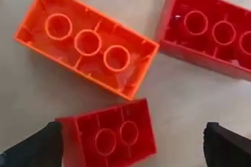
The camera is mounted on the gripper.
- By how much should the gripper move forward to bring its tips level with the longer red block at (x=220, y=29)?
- 3.9 cm.
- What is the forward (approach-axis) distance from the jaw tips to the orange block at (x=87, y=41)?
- 2.7 cm.
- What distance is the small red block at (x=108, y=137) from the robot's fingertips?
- 1.6 cm.
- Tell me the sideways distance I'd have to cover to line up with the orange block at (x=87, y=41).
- 2.2 cm left.
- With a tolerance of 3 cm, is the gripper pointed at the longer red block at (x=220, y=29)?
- No.
